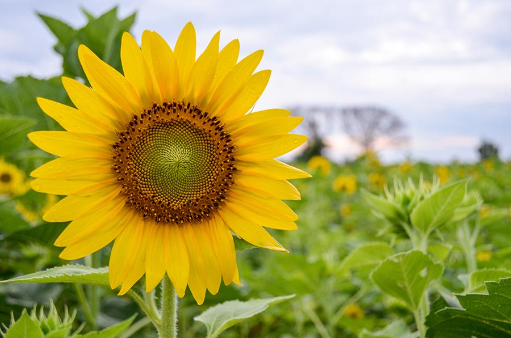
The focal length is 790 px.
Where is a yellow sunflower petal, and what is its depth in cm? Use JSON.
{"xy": [195, 264], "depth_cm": 53.4}
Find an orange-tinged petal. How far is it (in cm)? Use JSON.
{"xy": [185, 54], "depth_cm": 52.4}
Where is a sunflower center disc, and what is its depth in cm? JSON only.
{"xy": [175, 163], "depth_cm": 54.7}
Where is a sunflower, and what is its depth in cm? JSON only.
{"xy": [170, 163], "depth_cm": 54.7}
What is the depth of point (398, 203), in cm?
65.7
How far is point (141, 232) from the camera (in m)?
0.539
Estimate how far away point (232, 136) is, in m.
0.551
